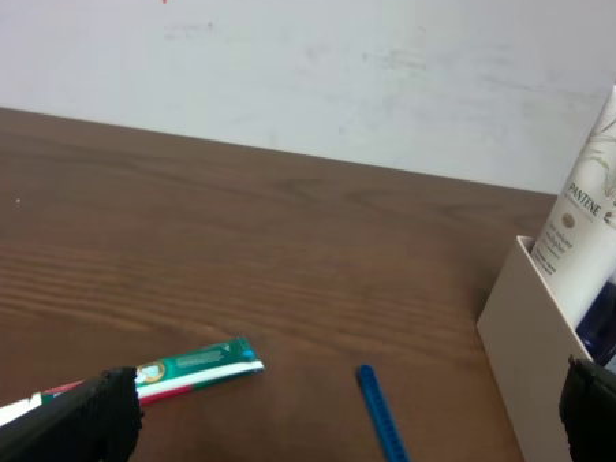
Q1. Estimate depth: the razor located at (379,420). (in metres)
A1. Roughly 0.271 metres.

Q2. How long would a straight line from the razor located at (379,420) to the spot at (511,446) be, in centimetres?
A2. That's roughly 8.7 centimetres.

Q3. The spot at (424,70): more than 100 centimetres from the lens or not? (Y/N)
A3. N

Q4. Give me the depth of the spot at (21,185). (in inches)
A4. Close to 17.8 inches.

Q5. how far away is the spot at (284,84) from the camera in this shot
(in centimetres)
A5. Somewhere near 55.9 centimetres.

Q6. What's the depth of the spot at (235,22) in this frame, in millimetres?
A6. The camera is 524 millimetres from the spot at (235,22).

